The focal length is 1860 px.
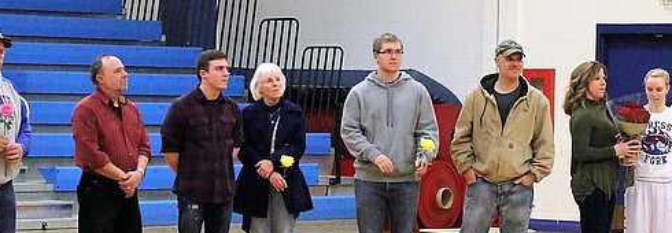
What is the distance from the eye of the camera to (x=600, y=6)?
738 inches

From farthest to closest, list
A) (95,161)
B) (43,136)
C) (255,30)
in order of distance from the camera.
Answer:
(255,30) → (43,136) → (95,161)

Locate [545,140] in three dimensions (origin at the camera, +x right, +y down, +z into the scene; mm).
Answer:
(1150, 132, 10265)

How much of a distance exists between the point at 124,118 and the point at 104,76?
30 centimetres

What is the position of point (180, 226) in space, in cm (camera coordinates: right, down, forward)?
(-87, 62, 1039)

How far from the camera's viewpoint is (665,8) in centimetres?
1827

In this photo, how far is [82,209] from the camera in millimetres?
9928

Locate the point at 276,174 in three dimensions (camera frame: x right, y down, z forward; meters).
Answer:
(-0.33, 0.32, 10.22)

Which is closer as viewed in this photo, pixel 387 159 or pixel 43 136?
pixel 387 159

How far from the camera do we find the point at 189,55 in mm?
19749

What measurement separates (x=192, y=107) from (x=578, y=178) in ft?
7.08

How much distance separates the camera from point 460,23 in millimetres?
19639

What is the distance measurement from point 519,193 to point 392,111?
83 centimetres

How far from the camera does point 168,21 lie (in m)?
21.3

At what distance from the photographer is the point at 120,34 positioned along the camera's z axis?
64.7 feet

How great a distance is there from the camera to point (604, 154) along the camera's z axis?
10.2 metres

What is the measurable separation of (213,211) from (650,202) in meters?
2.43

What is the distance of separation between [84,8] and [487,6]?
4.32 meters

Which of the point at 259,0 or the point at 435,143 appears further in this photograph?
the point at 259,0

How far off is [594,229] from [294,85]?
32.4ft

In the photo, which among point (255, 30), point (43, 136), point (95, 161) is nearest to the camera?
point (95, 161)

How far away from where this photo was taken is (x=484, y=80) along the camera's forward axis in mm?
10292

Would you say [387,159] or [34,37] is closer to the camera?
[387,159]
